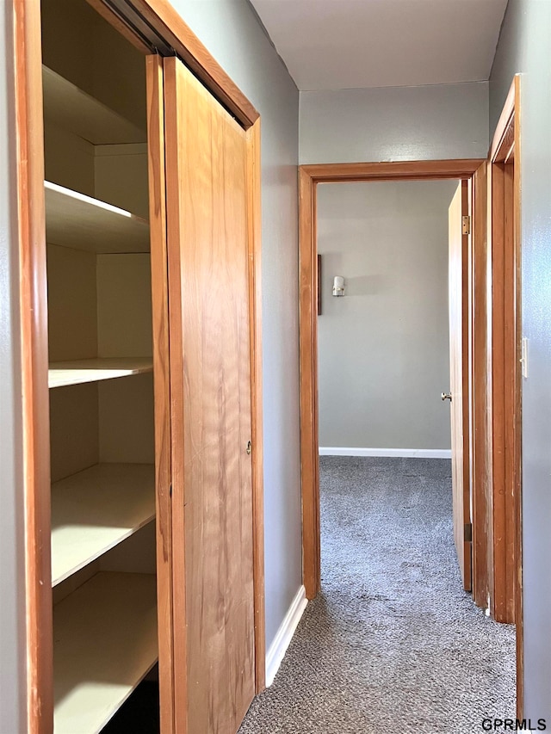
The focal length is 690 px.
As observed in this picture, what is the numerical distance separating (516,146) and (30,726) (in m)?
1.96

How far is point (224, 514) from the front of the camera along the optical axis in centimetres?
204

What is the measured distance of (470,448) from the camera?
3.27 meters

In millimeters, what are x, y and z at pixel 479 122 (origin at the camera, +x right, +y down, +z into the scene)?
(926, -1107, 3129)

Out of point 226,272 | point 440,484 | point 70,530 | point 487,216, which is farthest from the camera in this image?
point 440,484

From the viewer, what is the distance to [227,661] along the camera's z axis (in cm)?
207

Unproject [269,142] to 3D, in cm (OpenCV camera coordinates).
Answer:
(-2, -85, 262)

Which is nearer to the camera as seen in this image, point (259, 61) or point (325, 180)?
point (259, 61)

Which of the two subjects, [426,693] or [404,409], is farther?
[404,409]

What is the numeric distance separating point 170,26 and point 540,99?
911 millimetres

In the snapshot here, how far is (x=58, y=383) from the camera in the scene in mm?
1284

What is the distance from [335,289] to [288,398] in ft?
11.5

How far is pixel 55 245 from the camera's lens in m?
2.10

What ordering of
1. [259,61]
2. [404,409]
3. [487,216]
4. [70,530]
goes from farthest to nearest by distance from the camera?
[404,409] → [487,216] → [259,61] → [70,530]

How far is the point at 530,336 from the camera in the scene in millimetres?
1882

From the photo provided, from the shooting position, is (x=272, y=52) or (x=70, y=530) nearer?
(x=70, y=530)

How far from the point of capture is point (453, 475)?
3.77 m

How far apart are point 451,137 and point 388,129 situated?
0.29m

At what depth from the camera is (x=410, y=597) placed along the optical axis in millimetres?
3250

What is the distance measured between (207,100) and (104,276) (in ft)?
2.38

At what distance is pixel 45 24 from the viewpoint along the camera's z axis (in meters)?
2.02

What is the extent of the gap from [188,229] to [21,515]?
0.91 m

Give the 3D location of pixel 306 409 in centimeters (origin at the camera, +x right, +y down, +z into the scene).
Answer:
(14, 20, 327)
